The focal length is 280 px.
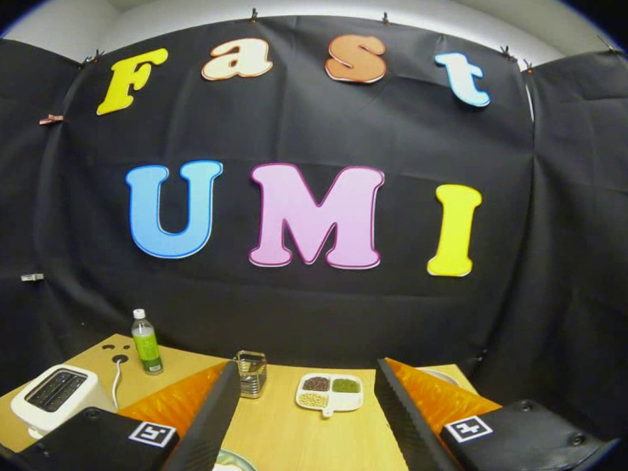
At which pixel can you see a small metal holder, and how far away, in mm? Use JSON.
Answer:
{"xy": [251, 372], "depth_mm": 550}

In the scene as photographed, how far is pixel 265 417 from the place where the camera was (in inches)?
18.53

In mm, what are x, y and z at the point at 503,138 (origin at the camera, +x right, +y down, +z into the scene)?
(633, -387, 723)

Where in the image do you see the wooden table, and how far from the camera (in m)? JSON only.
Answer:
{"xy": [302, 446], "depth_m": 0.375}

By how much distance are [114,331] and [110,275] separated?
0.25m

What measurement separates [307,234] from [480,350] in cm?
74.2

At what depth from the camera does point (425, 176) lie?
73.4cm

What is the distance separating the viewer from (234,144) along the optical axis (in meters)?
0.74

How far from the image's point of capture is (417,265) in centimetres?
74.4

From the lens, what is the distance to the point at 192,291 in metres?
0.76

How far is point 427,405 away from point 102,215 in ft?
3.39

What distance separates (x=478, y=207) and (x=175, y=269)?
93.4cm

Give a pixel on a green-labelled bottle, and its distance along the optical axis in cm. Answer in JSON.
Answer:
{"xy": [147, 343], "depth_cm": 56.5}

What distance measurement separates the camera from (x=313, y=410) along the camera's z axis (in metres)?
0.51

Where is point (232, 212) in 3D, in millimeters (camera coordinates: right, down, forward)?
(-225, -76, 746)

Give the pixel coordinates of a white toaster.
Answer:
(55, 395)

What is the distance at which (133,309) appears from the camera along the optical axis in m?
0.77

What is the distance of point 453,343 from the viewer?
751 millimetres
